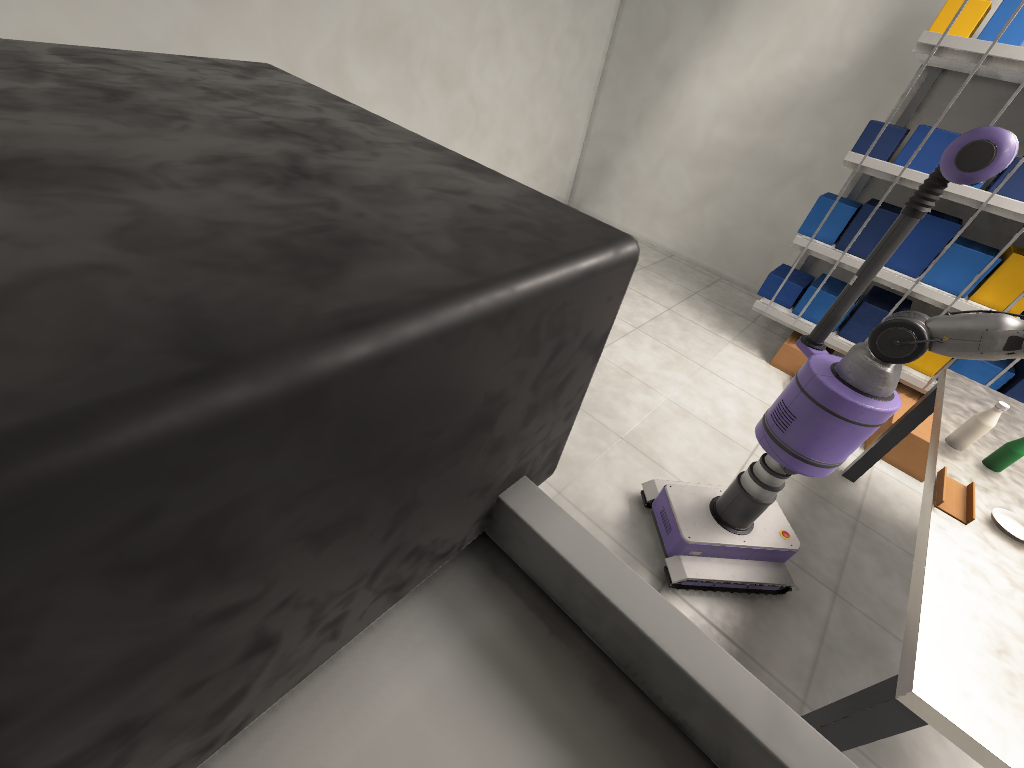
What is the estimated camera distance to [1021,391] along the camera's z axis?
275.6cm

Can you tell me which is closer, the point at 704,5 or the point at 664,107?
the point at 704,5

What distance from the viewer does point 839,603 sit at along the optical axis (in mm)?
1987

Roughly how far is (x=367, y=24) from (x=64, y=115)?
11.786 ft

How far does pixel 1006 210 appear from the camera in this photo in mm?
2417

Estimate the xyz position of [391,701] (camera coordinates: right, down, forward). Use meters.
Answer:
(-0.068, 0.178, 0.244)

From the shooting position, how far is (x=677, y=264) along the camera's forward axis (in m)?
4.838

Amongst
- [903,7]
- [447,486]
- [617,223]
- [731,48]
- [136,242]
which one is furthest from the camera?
[617,223]

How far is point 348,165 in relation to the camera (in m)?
0.248

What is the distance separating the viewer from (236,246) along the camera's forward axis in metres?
0.158

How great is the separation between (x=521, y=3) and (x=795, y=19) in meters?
2.288

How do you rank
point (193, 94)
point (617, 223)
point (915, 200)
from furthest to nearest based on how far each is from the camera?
1. point (617, 223)
2. point (915, 200)
3. point (193, 94)

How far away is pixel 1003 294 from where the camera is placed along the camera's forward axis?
2740 mm

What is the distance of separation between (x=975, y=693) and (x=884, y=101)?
4.303 meters

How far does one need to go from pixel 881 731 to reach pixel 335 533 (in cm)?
152.5

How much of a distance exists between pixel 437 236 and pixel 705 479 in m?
2.559

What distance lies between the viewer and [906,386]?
312.7 centimetres

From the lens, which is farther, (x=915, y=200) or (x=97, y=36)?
(x=97, y=36)

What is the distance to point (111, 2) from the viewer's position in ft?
6.823

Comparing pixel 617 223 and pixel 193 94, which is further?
pixel 617 223

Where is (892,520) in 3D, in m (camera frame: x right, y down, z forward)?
(2.146, 0.770, 2.450)

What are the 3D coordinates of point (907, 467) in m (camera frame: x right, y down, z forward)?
(2.520, 0.532, 2.768)

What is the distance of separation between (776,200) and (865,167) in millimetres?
1528
